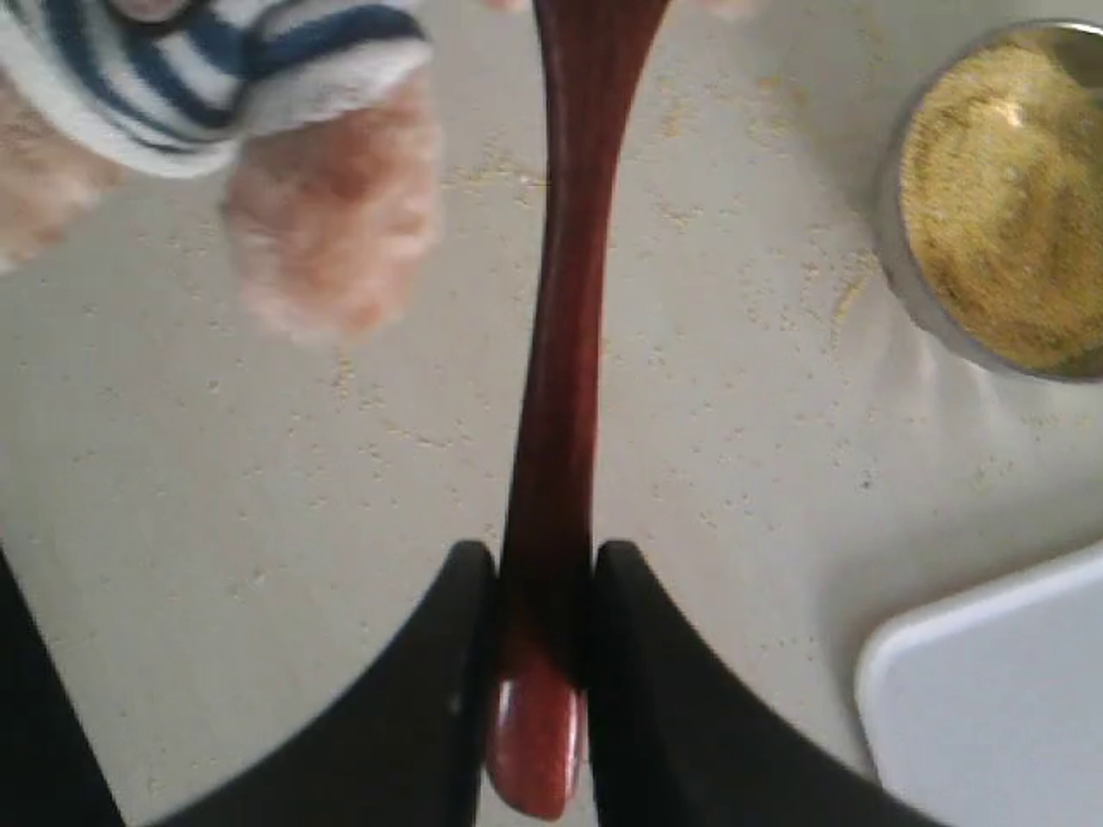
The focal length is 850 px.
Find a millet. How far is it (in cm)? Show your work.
Location: (1017, 190)
Edges: (1002, 45), (1002, 355)
Span in pixels = 355 − 45 = 310 px
Real span ≈ 12.0 cm
Distance from the camera = focal length × real span ÷ span in pixels = 850 × 12.0 ÷ 310 = 32.9 cm
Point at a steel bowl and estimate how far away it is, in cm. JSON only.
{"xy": [898, 259], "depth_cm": 33.2}
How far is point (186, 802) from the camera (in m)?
0.363
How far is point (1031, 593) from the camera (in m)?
0.383
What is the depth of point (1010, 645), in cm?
38.5
